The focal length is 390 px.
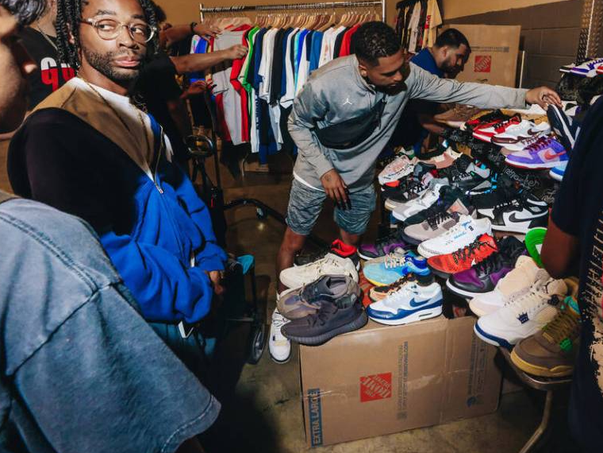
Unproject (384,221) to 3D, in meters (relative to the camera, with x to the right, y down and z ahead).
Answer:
(0.79, -0.05, 3.70)

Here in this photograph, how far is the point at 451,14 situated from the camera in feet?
16.3

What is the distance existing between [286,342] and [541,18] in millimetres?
3280

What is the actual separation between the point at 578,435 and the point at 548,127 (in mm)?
1629

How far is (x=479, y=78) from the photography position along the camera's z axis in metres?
3.22

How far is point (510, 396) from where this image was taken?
2221 mm

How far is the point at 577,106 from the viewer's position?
74.1 inches

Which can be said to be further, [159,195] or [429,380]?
[429,380]

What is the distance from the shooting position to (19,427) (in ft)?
1.68

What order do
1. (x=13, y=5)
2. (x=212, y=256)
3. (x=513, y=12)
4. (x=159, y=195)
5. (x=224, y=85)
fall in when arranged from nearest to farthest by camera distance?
(x=13, y=5) < (x=159, y=195) < (x=212, y=256) < (x=513, y=12) < (x=224, y=85)

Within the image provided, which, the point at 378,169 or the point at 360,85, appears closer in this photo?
the point at 360,85

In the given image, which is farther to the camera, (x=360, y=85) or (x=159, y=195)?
(x=360, y=85)

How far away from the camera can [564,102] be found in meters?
2.02

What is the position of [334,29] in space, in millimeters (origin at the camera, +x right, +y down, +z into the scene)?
(386, -2265, 4500)

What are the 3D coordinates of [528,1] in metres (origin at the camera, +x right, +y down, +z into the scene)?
(1.97, -1.94, 3.29)

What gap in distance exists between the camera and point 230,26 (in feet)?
16.5

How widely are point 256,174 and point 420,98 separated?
161 inches

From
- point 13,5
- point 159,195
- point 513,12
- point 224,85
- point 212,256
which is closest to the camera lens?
point 13,5

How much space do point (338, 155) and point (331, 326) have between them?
1.36 metres

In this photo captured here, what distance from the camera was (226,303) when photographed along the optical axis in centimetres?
226

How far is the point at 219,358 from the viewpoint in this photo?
9.07ft

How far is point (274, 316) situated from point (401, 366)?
1.00 meters

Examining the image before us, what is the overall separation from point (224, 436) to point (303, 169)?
1748mm
